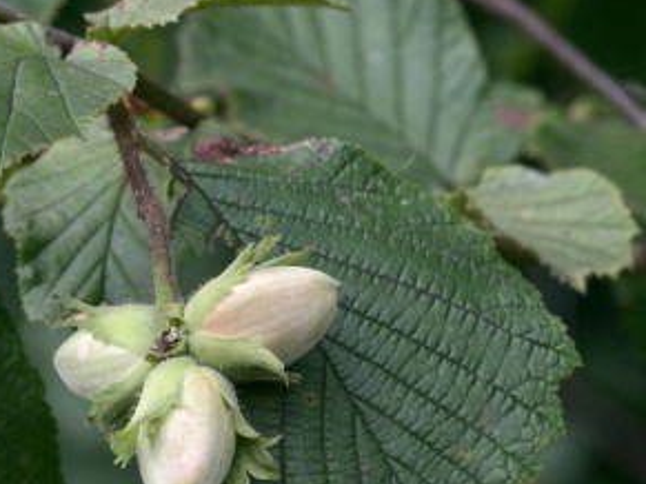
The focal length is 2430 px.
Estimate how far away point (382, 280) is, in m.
0.317
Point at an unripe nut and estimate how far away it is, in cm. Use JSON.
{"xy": [189, 447], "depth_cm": 28.1}
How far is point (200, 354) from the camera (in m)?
0.288
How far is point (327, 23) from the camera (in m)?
0.432
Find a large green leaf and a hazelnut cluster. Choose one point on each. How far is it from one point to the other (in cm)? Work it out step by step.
Large green leaf: at (389, 360), depth ≈ 31.3 cm
Hazelnut cluster: at (198, 374), depth ≈ 28.5 cm
Difference across the image ≈ 2.6 cm
Depth difference = 31.3 − 28.5 = 2.8 cm
Distance = √(difference across the image² + depth difference²) = √(2.6² + 2.8²) = 3.8 cm
